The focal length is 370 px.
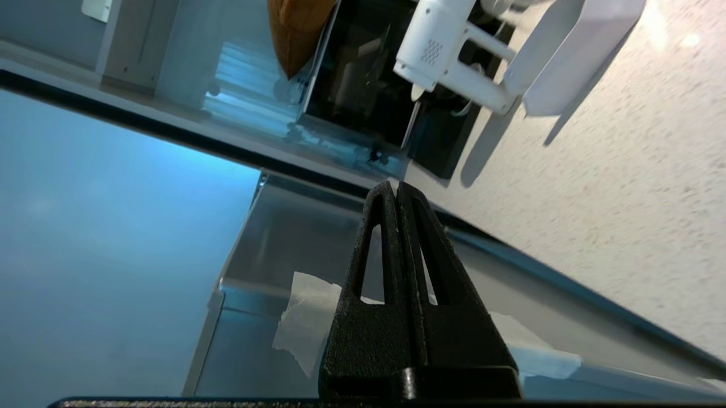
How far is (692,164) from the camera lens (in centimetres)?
28.0

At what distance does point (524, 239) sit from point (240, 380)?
0.36m

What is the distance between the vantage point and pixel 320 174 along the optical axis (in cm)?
76.9

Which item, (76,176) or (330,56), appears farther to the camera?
(330,56)

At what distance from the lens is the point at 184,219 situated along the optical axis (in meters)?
0.66

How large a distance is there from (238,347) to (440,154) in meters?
0.63

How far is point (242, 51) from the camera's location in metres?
1.22

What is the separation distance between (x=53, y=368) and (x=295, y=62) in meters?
0.88

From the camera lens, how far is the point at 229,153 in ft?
2.26

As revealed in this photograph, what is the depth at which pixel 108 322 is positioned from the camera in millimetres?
661

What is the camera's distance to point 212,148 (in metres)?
0.68

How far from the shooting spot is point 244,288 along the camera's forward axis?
0.463 ft

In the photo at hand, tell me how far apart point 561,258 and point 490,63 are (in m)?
0.39

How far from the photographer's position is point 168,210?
646mm

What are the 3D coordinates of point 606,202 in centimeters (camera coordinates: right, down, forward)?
(23.2, -0.5, 34.1)

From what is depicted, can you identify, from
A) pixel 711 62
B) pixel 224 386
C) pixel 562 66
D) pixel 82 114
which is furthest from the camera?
pixel 82 114

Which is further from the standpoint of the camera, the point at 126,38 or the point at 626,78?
the point at 126,38

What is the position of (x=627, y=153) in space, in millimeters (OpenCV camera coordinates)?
(248, -50, 335)

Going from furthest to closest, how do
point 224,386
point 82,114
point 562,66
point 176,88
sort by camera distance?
point 176,88
point 82,114
point 562,66
point 224,386

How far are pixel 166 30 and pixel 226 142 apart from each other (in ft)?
2.20

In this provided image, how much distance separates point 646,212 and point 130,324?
791mm

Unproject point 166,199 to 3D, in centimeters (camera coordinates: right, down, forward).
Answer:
(-34.5, -1.3, 64.2)
